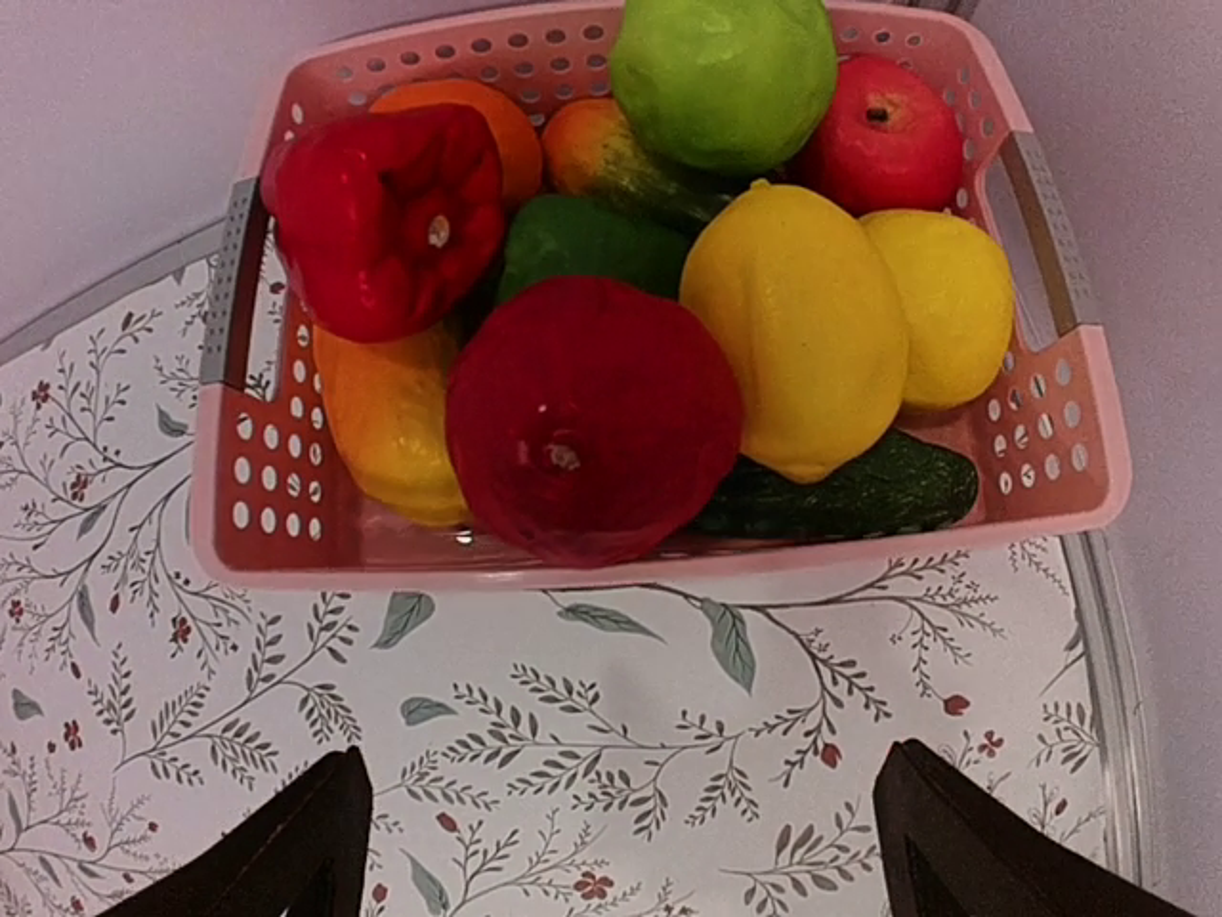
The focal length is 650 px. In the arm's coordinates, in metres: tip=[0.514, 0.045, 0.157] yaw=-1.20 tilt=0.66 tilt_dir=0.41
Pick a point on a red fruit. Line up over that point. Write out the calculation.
Red fruit: at (596, 402)
Going straight down, the gripper lands at: (636, 679)
Error right in the image ≈ -0.004 m
Error up in the image ≈ 0.069 m
Image right, in the arm's axes = (cos(yaw), sin(yaw)) = (cos(-1.20), sin(-1.20)) = (0.362, -0.932)
Image up, in the arm's axes = (-sin(yaw), cos(yaw)) = (0.932, 0.362)
Move = error right × image right + error up × image up = -0.004 × (0.362, -0.932) + 0.069 × (0.932, 0.362) = (0.063, 0.029) m
Goal = tip + move = (0.514, 0.045) + (0.063, 0.029) = (0.577, 0.074) m
Distance to move = √(0.063² + 0.029²) = 0.069 m
Lined up before the move (within 0.02 m)? 0.069 ≥ 0.02, so no
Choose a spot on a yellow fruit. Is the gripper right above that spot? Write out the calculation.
Yellow fruit: at (787, 281)
Going straight down, the gripper lands at: (636, 679)
Error right in the image ≈ 0.042 m
Error up in the image ≈ 0.105 m
Image right, in the arm's axes = (cos(yaw), sin(yaw)) = (cos(-1.20), sin(-1.20)) = (0.362, -0.932)
Image up, in the arm's axes = (-sin(yaw), cos(yaw)) = (0.932, 0.362)
Move = error right × image right + error up × image up = 0.042 × (0.362, -0.932) + 0.105 × (0.932, 0.362) = (0.113, -0.001) m
Goal = tip + move = (0.514, 0.045) + (0.113, -0.001) = (0.627, 0.044) m
Distance to move = √(0.113² + (-0.001)²) = 0.113 m
Lined up (within 0.02 m)? 0.113 ≥ 0.02, so no
